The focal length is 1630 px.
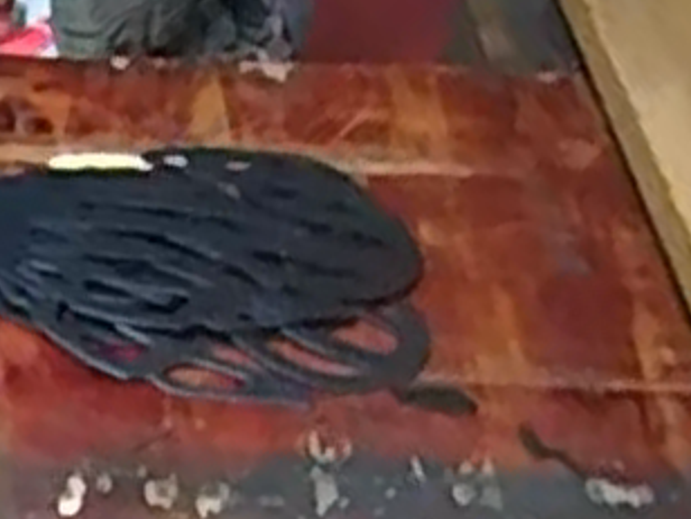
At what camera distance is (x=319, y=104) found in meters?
0.96

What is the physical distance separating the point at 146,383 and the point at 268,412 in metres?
0.06

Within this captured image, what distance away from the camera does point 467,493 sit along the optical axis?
0.72 metres

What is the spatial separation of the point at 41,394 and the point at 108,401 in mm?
31

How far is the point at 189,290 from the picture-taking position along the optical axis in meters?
0.78

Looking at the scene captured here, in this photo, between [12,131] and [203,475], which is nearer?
[203,475]

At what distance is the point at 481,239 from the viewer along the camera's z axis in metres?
0.86

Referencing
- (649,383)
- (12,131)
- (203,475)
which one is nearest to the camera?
(203,475)

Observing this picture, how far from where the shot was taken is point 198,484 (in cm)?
69.4

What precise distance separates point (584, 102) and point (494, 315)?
0.684ft

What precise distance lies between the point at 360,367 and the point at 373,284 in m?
0.06

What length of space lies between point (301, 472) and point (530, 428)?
4.32 inches

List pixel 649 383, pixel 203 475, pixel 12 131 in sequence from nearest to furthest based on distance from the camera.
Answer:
pixel 203 475, pixel 649 383, pixel 12 131

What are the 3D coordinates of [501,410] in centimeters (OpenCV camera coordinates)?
(7.0, 6.9, 75.3)

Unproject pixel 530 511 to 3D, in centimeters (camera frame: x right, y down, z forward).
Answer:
(7.9, 10.8, 71.0)

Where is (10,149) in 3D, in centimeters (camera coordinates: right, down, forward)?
(-18.4, -6.1, 88.1)

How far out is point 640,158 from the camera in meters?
0.76

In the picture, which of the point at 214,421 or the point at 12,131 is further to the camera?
the point at 12,131

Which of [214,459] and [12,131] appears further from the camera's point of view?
[12,131]

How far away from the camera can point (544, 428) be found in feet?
2.45

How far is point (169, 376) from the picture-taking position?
2.429 ft

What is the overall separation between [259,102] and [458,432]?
11.46 inches

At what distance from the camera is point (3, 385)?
0.73 m
